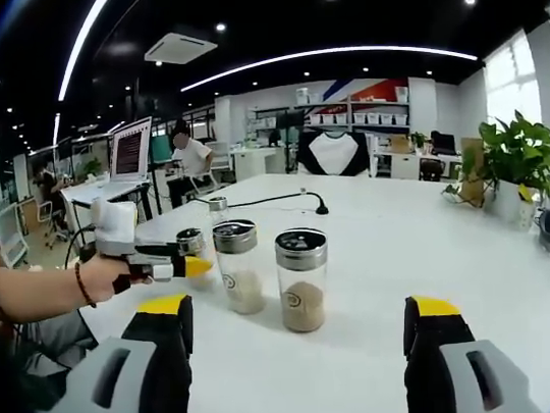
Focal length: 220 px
Is the seasoning bottle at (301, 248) wider than a width of 3 cm? (yes/no) Answer: yes
depth check: moving the seasoning bottle to the plant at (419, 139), does it go closer to the camera or farther from it? Answer: farther
The camera is staying still. Which way should the plant move so it's centred from side to side in the photo? Answer: left
To be placed on the seasoning bottle, does the plant have to go down or up in the frame? Answer: down
